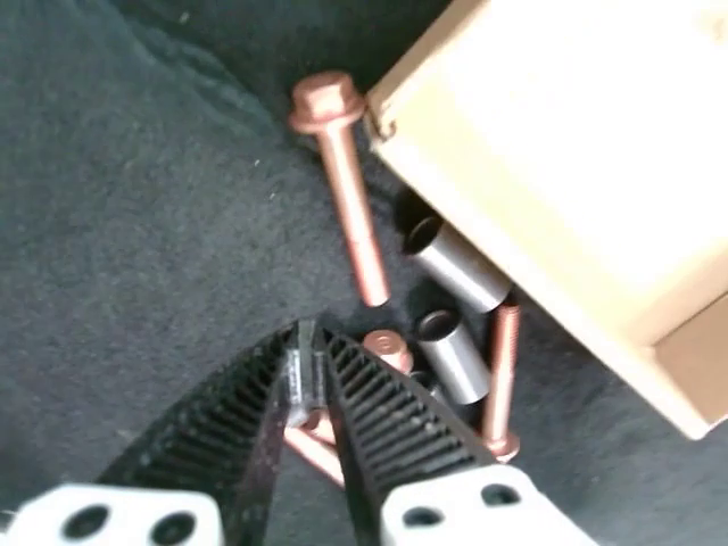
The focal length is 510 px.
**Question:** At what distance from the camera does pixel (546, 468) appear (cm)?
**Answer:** 22.7cm

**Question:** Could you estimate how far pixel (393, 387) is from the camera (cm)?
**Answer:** 10.6cm

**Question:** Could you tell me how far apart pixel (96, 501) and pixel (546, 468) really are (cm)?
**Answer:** 20.2cm

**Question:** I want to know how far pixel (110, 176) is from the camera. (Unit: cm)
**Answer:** 16.1cm

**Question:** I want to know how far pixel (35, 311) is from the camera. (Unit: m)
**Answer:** 0.182m

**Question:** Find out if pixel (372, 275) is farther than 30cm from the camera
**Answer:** Nope

